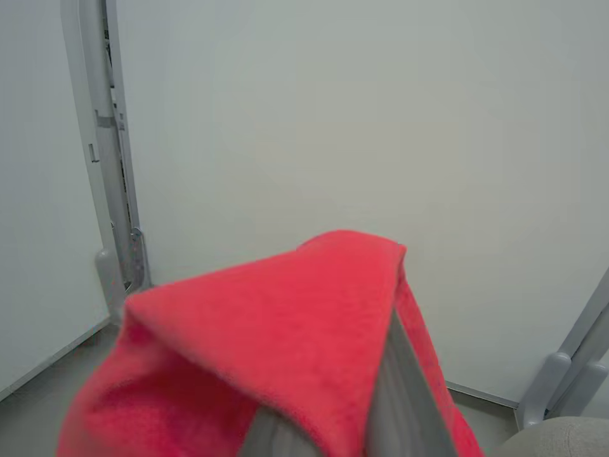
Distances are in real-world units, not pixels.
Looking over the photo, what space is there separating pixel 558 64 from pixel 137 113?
29.62 inches

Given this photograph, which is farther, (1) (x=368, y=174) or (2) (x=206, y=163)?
(2) (x=206, y=163)

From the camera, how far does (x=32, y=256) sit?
1.809ft

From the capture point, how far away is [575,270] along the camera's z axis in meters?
0.474

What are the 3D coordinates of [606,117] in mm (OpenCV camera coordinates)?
(430, -159, 389)

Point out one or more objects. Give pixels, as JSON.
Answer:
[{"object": "red garment", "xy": [286, 317]}]

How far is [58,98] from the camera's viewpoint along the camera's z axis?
522 mm

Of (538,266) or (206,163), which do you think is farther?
(206,163)

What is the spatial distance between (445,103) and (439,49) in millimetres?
77

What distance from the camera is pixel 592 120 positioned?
0.396 meters

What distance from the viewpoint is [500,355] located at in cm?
57.8

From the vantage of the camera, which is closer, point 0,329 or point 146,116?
point 0,329

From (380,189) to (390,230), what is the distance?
8.0 centimetres

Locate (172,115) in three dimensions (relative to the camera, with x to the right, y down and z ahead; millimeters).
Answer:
(-262, -226, 642)

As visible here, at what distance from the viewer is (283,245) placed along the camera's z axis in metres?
0.668

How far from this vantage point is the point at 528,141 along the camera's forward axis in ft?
1.433

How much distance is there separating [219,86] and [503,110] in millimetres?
482

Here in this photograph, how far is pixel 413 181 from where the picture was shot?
522 mm
